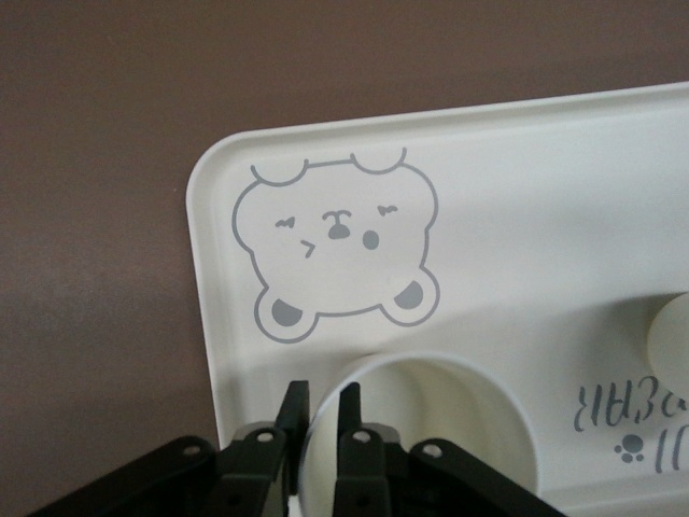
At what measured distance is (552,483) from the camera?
0.712 feet

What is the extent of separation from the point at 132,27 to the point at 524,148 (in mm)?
208

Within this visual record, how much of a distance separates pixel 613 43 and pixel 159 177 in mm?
246

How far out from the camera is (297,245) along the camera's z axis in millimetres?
210

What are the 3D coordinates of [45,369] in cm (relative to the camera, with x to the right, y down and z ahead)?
(-15.1, 5.3, 20.7)

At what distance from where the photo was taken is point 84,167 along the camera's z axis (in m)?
0.207

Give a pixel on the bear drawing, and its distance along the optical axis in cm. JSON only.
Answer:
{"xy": [338, 245], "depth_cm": 21.1}

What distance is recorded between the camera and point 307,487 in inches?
5.71

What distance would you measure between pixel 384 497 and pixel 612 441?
0.191 meters

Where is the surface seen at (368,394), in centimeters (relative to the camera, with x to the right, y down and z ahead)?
(1.0, 6.6, 21.0)

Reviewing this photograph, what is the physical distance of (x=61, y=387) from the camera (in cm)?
20.7

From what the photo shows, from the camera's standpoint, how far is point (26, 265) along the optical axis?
0.676 ft

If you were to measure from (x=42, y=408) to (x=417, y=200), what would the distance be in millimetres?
215

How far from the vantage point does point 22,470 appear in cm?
20.7

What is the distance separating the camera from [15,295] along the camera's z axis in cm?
20.6
